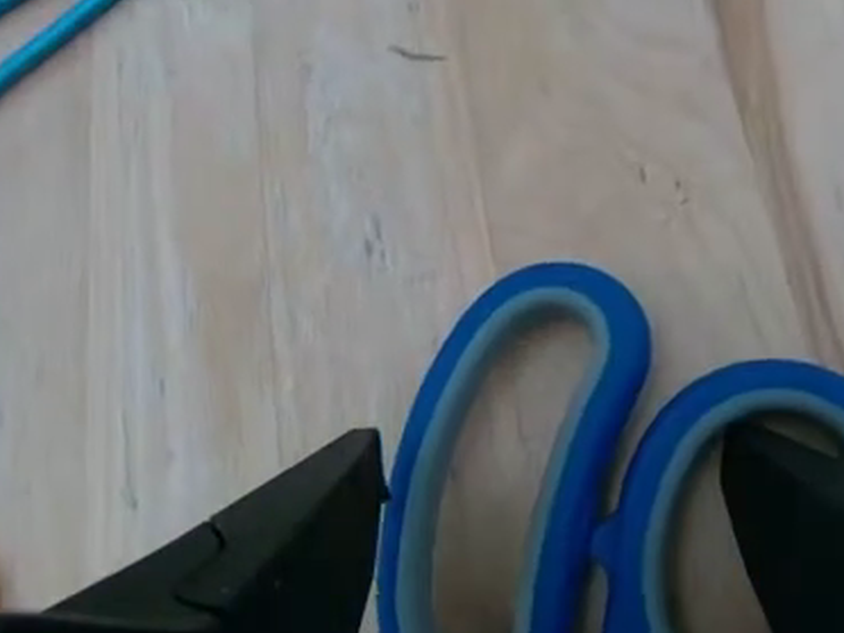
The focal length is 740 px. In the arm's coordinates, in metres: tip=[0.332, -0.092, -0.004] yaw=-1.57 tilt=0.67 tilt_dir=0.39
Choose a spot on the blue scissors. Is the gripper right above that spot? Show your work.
Blue scissors: pixel (631, 482)
Spot straight below the gripper: (548, 448)
Error right in the image ≈ 0.013 m
Error up in the image ≈ -0.006 m
Image right, in the arm's axes = (cos(yaw), sin(yaw)) = (cos(-1.57), sin(-1.57)) = (0.001, -1.000)
Image up, in the arm's axes = (-sin(yaw), cos(yaw)) = (1.000, 0.001)
Move = error right × image right + error up × image up = 0.013 × (0.001, -1.000) + (-0.006) × (1.000, 0.001) = (-0.006, -0.013) m
New position = tip + move = (0.332, -0.092) + (-0.006, -0.013) = (0.326, -0.105) m
Length of the move = √((-0.006)² + (-0.013)²) = 0.014 m
Lined up (within 0.02 m)? 0.014 < 0.02, so yes
